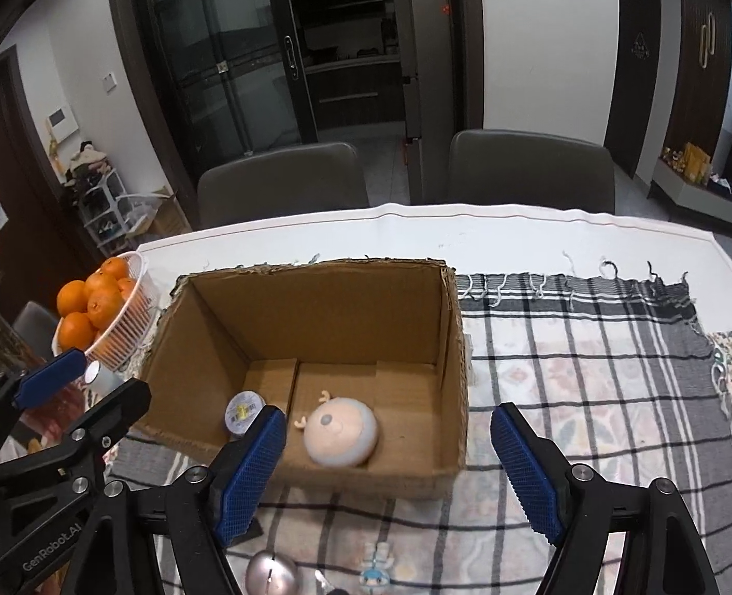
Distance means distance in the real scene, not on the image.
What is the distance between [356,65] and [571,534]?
3.35 m

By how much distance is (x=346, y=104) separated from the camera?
2805mm

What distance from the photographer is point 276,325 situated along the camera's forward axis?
0.994 feet

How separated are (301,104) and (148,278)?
1115mm

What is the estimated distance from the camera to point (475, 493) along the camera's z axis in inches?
9.34

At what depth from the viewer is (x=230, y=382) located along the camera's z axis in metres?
0.32

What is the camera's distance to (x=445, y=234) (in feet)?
1.61

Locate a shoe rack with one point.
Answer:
[108,210]

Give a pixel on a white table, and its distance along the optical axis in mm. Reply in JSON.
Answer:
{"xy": [512, 225], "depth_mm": 486}

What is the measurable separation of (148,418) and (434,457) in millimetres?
252

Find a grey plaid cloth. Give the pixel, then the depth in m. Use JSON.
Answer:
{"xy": [615, 360], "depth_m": 0.293}

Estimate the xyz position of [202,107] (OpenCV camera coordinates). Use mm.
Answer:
(-821, -956, 1228)

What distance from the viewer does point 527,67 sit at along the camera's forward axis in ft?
2.92

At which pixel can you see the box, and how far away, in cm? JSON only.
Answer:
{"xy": [330, 303], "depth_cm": 27.1}

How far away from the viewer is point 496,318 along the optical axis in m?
0.36

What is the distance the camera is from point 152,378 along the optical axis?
208 mm

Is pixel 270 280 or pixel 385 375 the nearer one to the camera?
pixel 270 280

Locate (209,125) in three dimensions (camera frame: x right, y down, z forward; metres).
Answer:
(-0.803, -0.882, 1.312)

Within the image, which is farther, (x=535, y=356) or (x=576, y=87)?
(x=576, y=87)

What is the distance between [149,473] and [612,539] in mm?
520

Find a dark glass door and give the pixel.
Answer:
(237,59)

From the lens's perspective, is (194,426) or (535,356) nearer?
(194,426)
